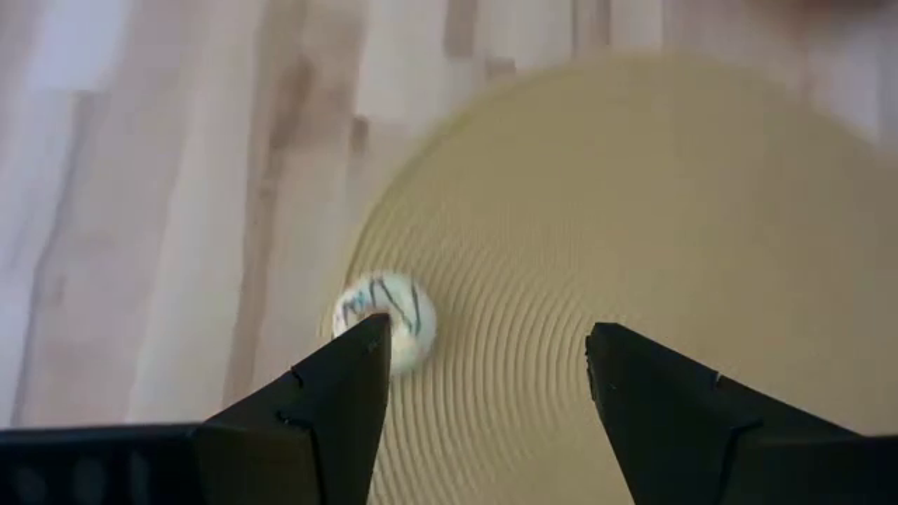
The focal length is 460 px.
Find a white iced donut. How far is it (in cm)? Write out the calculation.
Position in the image: (385, 293)
Edges: (347, 290), (431, 346)
Span in the image = sqrt((431 - 347)^2 + (346 - 290)^2) = 101 px
True span: about 4.8 cm
Distance from the camera = focal length * true span / span in the image = 460 * 4.8 / 101 = 21.9 cm
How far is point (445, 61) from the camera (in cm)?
25.9
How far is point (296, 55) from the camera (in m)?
0.254
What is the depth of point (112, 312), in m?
0.223
